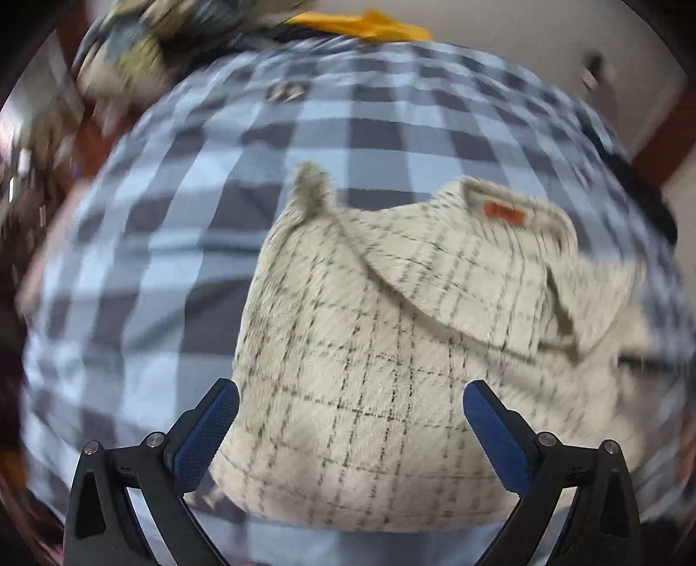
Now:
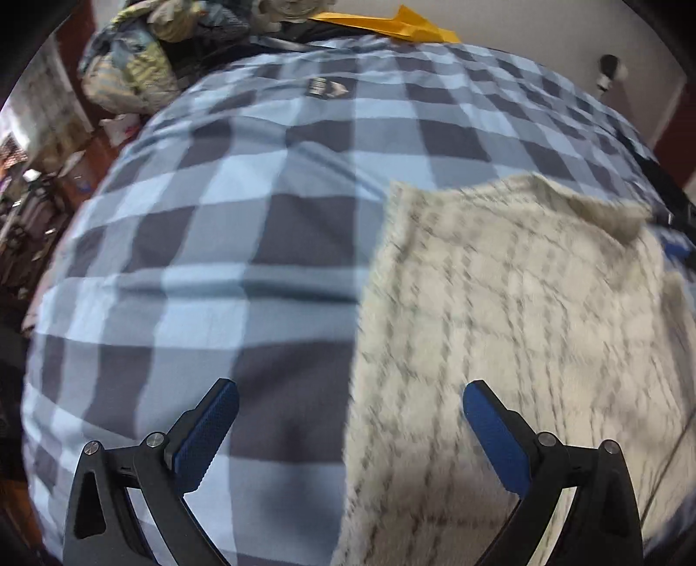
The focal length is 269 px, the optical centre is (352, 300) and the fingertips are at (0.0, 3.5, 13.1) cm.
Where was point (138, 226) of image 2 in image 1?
[132, 208]
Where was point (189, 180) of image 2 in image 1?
[170, 173]
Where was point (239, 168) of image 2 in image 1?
[207, 164]
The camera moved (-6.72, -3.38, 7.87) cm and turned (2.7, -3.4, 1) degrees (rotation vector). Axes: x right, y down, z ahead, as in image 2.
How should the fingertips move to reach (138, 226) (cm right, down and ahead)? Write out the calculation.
In image 1: (132, 208)
Lens distortion: too large to triangulate
Depth by eye ~ 21.1 cm
Right of the camera ~ -22.7 cm
Down from the camera ~ -7.9 cm
Offset = (right, down, depth) - fingertips = (-22.7, -7.9, 21.1) - (0.0, 3.5, 13.1) = (-22.7, -11.4, 8.0) cm
Between the fingers? no
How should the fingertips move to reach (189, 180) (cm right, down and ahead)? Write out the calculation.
In image 1: (170, 173)
Lens distortion: too large to triangulate
Depth by eye ~ 23.5 cm
Right of the camera ~ -17.9 cm
Down from the camera ~ -13.3 cm
Offset = (right, down, depth) - fingertips = (-17.9, -13.3, 23.5) - (0.0, 3.5, 13.1) = (-17.9, -16.8, 10.4) cm
Between the fingers? no
